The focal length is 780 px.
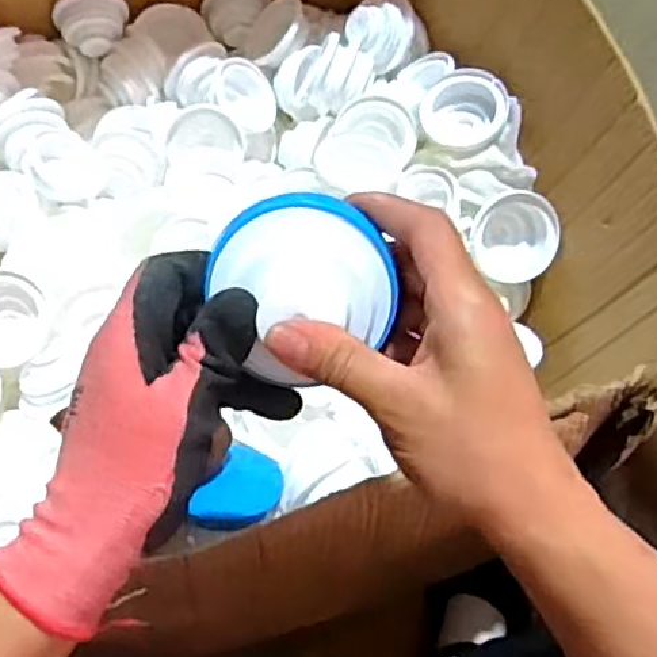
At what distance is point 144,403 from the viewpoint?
292mm

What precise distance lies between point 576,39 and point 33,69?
497 mm

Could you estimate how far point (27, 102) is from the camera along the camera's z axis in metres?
0.725

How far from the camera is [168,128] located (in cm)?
73.8

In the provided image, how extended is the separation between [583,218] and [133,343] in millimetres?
452

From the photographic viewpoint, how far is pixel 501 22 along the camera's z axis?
2.245 ft

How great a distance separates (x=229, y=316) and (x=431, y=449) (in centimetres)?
9.0

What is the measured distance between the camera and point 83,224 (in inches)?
27.76

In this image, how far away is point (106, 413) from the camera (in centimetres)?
29.1

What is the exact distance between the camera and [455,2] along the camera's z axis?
2.366 feet

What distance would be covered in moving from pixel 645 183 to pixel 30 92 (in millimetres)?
539

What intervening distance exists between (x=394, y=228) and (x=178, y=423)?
0.115 metres

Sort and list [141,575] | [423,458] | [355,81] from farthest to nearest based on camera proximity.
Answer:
[355,81], [141,575], [423,458]

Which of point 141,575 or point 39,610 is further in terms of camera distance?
point 141,575

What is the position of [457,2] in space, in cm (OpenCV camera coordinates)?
(11.1, -29.0, 72.0)

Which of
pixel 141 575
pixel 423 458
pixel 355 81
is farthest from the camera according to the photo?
pixel 355 81

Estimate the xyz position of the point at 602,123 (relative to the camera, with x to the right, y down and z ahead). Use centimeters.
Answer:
(20.1, -15.2, 61.3)

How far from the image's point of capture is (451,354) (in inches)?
10.98

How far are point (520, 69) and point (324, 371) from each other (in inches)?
19.10

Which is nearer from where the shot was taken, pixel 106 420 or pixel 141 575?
pixel 106 420

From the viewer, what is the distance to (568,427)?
1.586 feet

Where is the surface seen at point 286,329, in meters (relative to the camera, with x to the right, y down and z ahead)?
(-0.016, 0.001, 0.290)

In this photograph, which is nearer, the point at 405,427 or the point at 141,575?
the point at 405,427
